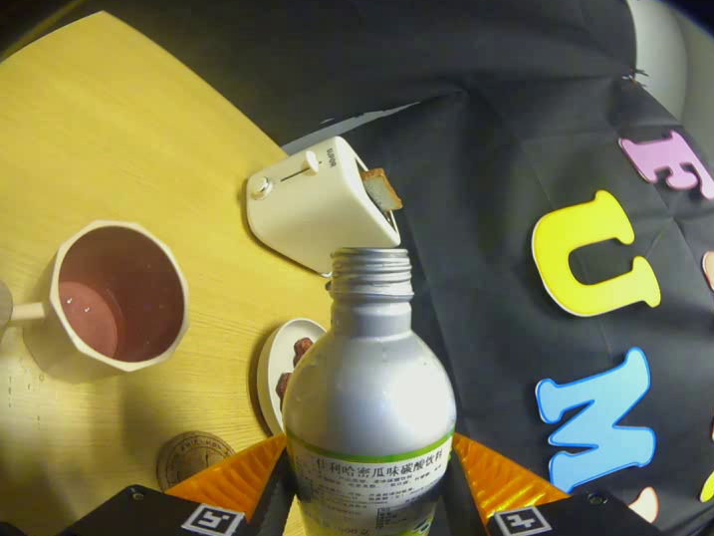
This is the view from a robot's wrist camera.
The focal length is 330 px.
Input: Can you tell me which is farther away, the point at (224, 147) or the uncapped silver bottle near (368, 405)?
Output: Ranking the point at (224, 147) and the uncapped silver bottle near (368, 405) by depth, the farther comes out as the point at (224, 147).
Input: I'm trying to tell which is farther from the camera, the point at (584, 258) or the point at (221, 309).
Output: Comparing how far the point at (584, 258) and the point at (221, 309) are from the camera, the farther is the point at (584, 258).
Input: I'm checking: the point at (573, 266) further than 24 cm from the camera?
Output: Yes.
